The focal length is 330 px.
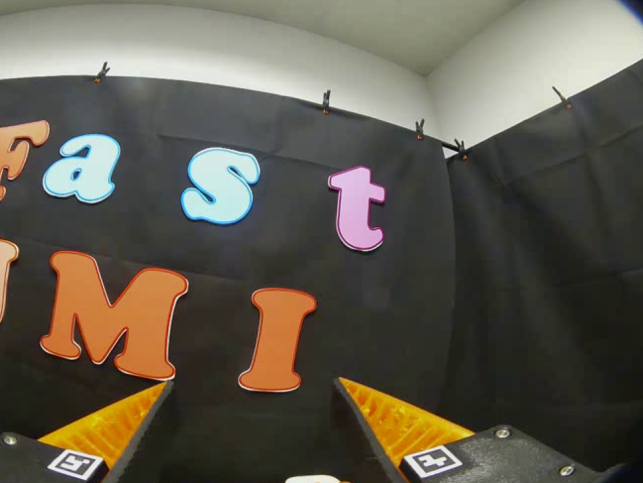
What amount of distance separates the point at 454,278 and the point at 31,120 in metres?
1.523

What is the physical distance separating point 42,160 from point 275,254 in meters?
0.754

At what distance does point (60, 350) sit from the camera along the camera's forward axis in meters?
0.542

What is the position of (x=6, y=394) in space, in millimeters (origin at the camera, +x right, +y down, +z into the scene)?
(-829, 503, 439)

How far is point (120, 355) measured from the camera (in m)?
0.604

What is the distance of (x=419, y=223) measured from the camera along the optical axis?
998 mm

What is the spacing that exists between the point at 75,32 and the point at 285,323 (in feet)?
7.898

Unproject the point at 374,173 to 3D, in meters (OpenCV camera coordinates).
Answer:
(0.174, -0.244, 0.991)

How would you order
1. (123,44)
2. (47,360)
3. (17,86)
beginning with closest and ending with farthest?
(47,360)
(17,86)
(123,44)

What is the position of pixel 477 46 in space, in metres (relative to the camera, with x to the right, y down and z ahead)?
(1.362, -1.703, 1.841)

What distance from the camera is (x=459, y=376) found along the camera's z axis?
810 mm

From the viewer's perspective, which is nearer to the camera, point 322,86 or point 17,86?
point 17,86

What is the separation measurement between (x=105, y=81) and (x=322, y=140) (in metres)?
0.780

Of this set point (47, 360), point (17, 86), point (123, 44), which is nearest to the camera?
point (47, 360)

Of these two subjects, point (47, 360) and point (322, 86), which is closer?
point (47, 360)

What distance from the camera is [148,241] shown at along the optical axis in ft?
2.241

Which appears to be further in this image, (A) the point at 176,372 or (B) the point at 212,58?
(B) the point at 212,58

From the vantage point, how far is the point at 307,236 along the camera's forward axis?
33.07 inches

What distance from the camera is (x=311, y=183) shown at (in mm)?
890

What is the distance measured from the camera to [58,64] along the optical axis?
1117 mm

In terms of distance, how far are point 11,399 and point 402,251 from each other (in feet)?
4.172

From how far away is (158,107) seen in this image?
2.620 feet

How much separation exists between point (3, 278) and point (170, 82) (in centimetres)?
86.7
